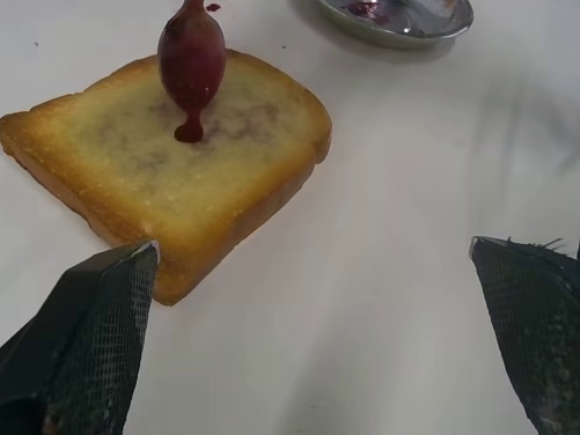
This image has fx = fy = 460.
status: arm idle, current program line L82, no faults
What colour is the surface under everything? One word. White
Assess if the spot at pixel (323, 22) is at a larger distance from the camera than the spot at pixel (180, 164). yep
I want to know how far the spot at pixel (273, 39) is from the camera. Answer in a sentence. It's about 317 mm away.
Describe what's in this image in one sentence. A slice of toasted bread lies on a white surface with a spoon-shaped, dark red object held upright over it, a shiny metal dish sits at the top edge, and two dark textured gripper fingers show at the sides.
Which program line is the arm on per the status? Line L82
